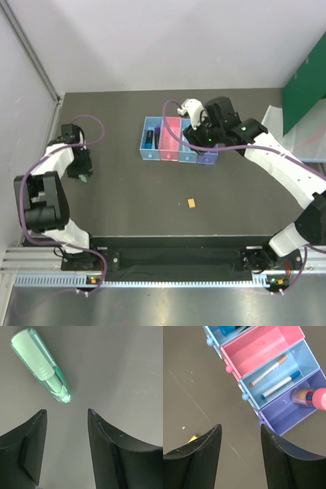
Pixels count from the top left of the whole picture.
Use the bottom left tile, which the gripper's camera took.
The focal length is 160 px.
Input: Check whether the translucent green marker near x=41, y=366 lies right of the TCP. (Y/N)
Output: N
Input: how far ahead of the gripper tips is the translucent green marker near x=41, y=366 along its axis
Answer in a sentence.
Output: To be level with the translucent green marker near x=41, y=366, the gripper must still advance 0.034 m.
